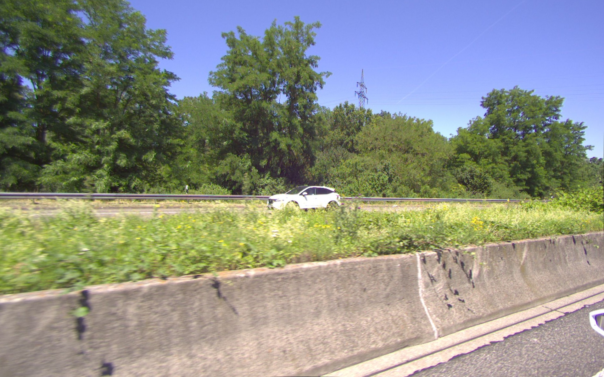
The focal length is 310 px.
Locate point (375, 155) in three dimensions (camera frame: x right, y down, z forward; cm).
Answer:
(906, -439, 3963)

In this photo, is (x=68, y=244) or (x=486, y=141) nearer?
(x=68, y=244)

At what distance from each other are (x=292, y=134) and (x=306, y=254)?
24255mm

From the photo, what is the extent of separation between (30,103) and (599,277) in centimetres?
2746

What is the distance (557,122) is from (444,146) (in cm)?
3379

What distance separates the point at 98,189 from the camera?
61.3 feet

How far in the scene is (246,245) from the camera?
283 cm

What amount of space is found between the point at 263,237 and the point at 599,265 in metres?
6.48

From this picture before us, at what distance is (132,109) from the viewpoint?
24018 mm

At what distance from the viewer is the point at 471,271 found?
3.94 metres

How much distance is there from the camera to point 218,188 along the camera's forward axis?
25141 millimetres

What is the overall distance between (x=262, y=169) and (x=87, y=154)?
12.8 metres

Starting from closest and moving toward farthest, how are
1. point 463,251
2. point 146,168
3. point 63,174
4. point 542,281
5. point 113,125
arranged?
point 463,251 → point 542,281 → point 63,174 → point 113,125 → point 146,168

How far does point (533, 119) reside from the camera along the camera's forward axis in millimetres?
49529

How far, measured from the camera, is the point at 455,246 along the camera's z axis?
383 centimetres

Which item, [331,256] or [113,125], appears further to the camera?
[113,125]

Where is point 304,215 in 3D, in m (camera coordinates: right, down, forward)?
(0.01, 0.41, 5.35)

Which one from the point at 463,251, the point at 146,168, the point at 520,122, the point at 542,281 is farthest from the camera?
the point at 520,122

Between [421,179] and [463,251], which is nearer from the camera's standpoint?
[463,251]

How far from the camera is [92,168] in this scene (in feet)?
72.5

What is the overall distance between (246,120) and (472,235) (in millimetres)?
24975

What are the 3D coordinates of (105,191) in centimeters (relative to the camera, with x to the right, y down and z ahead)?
(-1164, 7, 1812)

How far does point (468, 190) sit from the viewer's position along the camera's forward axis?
148ft
